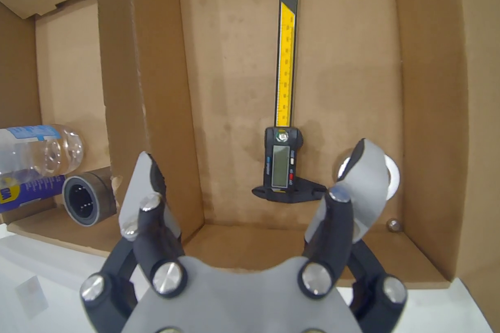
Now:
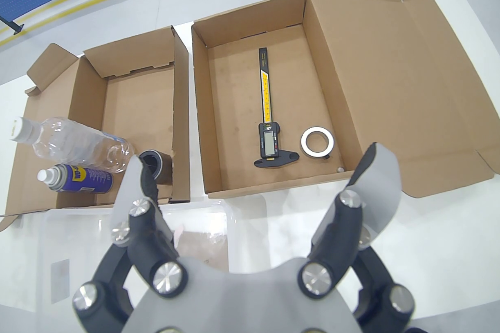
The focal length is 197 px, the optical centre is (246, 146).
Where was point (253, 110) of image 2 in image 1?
[258, 94]
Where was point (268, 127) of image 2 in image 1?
[283, 135]
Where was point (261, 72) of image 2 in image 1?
[281, 8]
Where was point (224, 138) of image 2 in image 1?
[207, 141]
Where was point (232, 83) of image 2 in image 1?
[221, 33]
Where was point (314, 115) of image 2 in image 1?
[372, 119]
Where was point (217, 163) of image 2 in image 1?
[195, 184]
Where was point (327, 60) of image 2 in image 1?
[444, 8]
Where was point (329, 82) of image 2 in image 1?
[432, 63]
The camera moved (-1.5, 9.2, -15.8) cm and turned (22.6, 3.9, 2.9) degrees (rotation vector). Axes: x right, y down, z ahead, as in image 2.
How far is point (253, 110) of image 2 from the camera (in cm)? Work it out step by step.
In image 1: (258, 94)
Lens distortion: small
Corrected for the turn = (258, 94) rotated by (-22.6, -3.9, -2.9) degrees = (244, 173)
Disparity in y = 173 - 110 = 63 px
Pixels from centre = 173 - 146 = 27 px
Depth = (focal length * move down - pixels from centre * move ahead) / disparity = (197 * 9.2 - 27 * (-15.8)) / 63 = (1812.4 - (-426.6)) / 63 = 2239 / 63 = 35.5 cm
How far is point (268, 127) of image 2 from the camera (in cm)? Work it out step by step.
In image 1: (283, 135)
Lens distortion: small
Corrected for the turn = (283, 135) rotated by (-22.6, -3.9, -2.9) degrees = (272, 213)
Disparity in y = 213 - 127 = 86 px
Pixels from centre = 213 - 146 = 67 px
Depth = (focal length * move down - pixels from centre * move ahead) / disparity = (197 * 9.2 - 67 * (-15.8)) / 86 = (1812.4 - (-1058.6)) / 86 = 2871 / 86 = 33.4 cm
